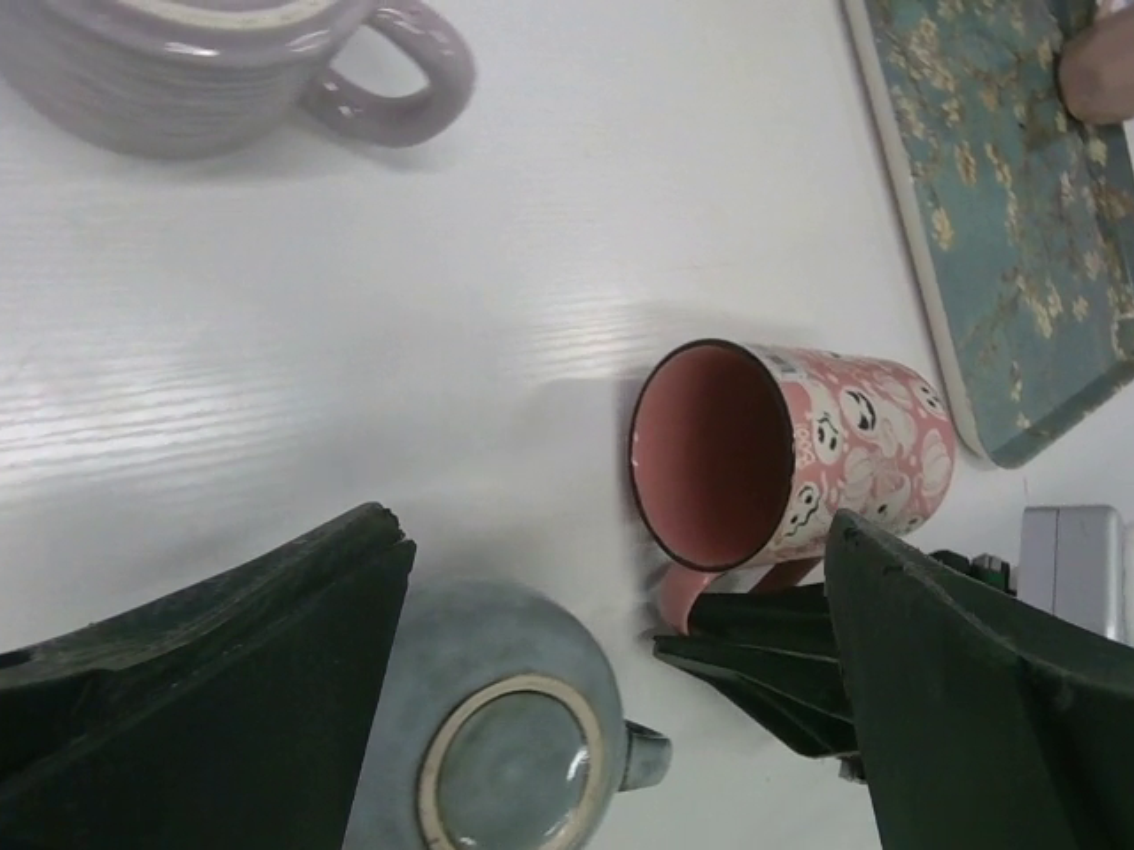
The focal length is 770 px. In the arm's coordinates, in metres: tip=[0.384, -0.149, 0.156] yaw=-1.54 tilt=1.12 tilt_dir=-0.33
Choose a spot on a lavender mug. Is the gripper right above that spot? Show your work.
Lavender mug: at (169, 78)
Going straight down, the gripper lands at: (384, 518)
Offset right in the image ≈ -0.077 m
Offset up in the image ≈ 0.102 m
Image right, in the arm's axes = (cos(yaw), sin(yaw)) = (cos(-1.54), sin(-1.54)) = (0.031, -1.000)
Image up, in the arm's axes = (-sin(yaw), cos(yaw)) = (1.000, 0.031)
Move = offset right × image right + offset up × image up = -0.077 × (0.031, -1.000) + 0.102 × (1.000, 0.031) = (0.100, 0.080) m
Goal = tip + move = (0.384, -0.149) + (0.100, 0.080) = (0.484, -0.069) m
Distance to move = √(0.100² + 0.080²) = 0.128 m
Lined up (within 0.02 m)? 0.128 ≥ 0.02, so no
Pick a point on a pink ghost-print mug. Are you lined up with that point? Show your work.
Pink ghost-print mug: at (753, 470)
Going straight down, the gripper lands at: (384, 518)
Offset right in the image ≈ 0.150 m
Offset up in the image ≈ 0.021 m
Image right, in the arm's axes = (cos(yaw), sin(yaw)) = (cos(-1.54), sin(-1.54)) = (0.031, -1.000)
Image up, in the arm's axes = (-sin(yaw), cos(yaw)) = (1.000, 0.031)
Move = offset right × image right + offset up × image up = 0.150 × (0.031, -1.000) + 0.021 × (1.000, 0.031) = (0.026, -0.149) m
Goal = tip + move = (0.384, -0.149) + (0.026, -0.149) = (0.410, -0.298) m
Distance to move = √(0.026² + (-0.149)²) = 0.151 m
Lined up (within 0.02 m)? 0.151 ≥ 0.02, so no
